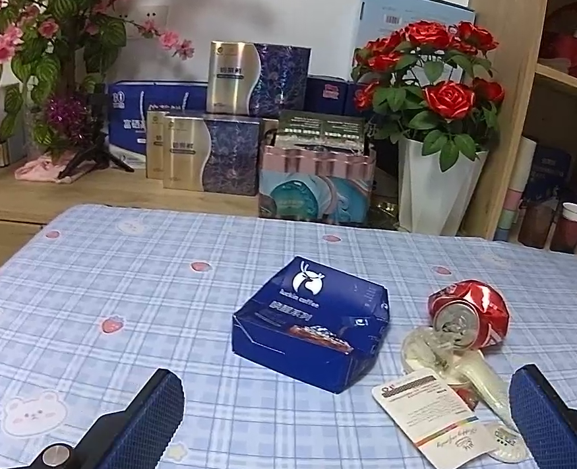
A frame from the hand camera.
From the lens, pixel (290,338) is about 35 cm away.
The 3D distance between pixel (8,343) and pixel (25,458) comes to 15 cm.
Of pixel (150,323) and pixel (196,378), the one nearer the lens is pixel (196,378).
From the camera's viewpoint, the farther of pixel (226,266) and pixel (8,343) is pixel (226,266).
